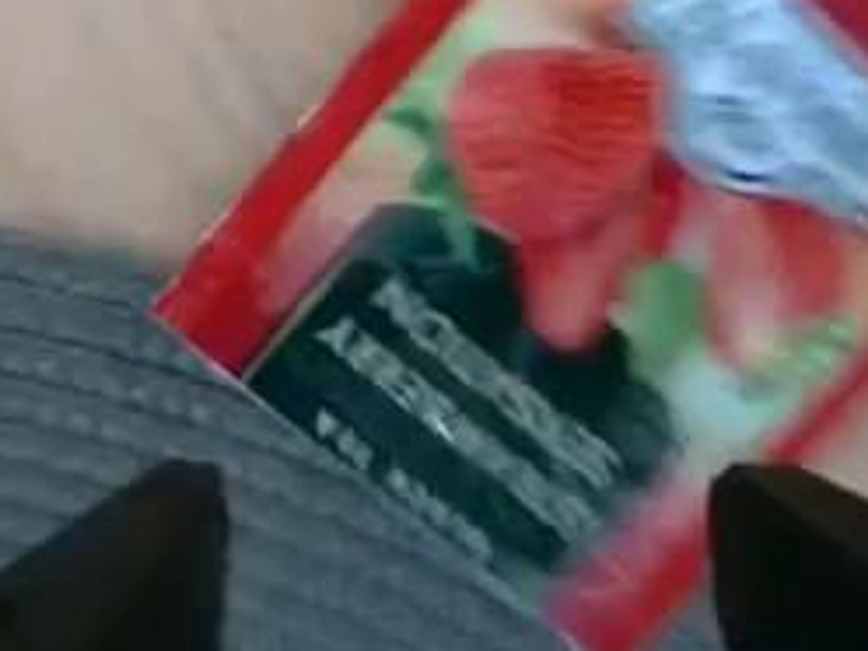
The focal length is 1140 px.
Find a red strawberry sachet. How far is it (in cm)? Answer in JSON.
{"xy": [670, 169], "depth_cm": 11.0}
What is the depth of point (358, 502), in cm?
12.1
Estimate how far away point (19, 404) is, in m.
0.120
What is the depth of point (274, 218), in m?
0.113
